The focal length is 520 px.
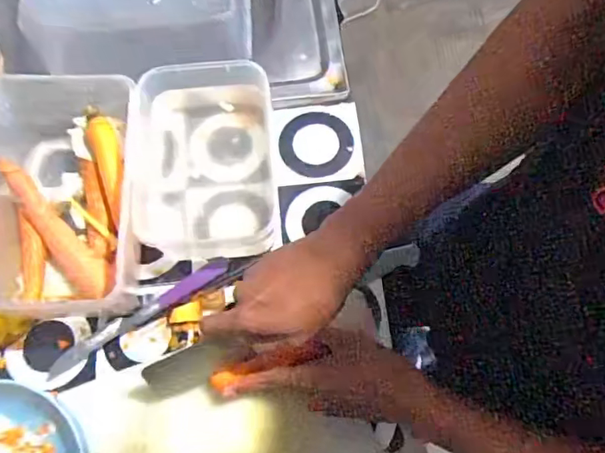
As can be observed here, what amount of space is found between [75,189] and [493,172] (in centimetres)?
42.9

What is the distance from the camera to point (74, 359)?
52.7 centimetres

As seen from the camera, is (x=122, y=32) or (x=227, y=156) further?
(x=122, y=32)

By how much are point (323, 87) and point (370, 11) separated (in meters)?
1.228

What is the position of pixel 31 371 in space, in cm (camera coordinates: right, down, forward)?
(-27.3, 14.6, 52.7)

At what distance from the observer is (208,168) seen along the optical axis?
1.903ft

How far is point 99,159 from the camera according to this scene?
0.552 meters

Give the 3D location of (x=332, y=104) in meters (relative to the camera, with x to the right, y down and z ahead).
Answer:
(0.035, -0.145, 0.624)

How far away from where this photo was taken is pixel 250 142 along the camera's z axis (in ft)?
1.920

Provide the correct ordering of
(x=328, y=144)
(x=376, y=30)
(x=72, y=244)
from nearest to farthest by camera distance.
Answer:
1. (x=72, y=244)
2. (x=328, y=144)
3. (x=376, y=30)

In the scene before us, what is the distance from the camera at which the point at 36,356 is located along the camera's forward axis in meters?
0.532

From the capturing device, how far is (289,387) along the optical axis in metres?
0.473

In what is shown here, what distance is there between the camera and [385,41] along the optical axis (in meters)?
1.668

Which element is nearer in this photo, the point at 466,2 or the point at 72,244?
the point at 72,244

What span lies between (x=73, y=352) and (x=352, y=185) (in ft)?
1.120

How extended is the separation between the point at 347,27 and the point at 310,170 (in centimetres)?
122.6

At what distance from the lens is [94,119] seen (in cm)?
55.1

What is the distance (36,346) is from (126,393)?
0.110m

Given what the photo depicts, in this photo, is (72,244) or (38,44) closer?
(72,244)

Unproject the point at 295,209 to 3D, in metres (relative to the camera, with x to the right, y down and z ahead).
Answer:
(-0.008, -0.019, 0.583)

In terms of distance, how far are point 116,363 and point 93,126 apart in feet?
0.807

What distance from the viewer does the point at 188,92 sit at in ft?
1.913

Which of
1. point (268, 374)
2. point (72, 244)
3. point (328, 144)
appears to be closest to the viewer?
point (268, 374)
